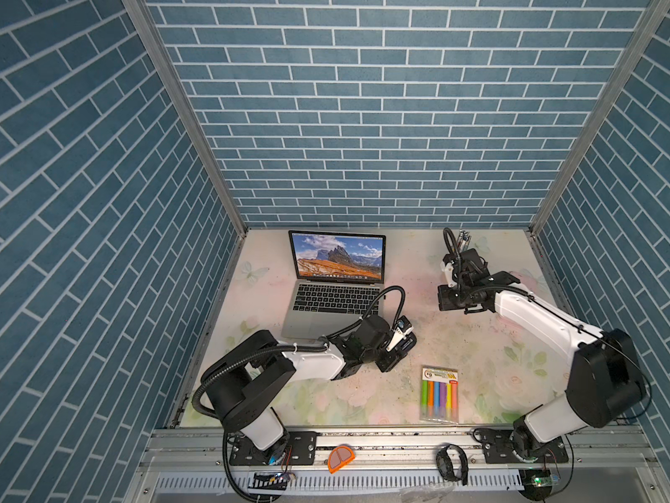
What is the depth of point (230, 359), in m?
0.480
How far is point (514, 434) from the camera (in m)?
0.681
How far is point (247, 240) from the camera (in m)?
1.212
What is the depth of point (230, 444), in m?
0.739
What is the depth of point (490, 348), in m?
0.931
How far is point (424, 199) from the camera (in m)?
1.166
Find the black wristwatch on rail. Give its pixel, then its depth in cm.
(445, 465), 69.3 cm
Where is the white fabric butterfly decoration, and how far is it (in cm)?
(245, 266), 111.5 cm
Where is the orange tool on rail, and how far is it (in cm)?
(340, 457), 71.3 cm
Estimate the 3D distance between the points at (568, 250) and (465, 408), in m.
0.659
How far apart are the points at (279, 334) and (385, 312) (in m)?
0.334
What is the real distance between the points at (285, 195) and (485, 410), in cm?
95.0
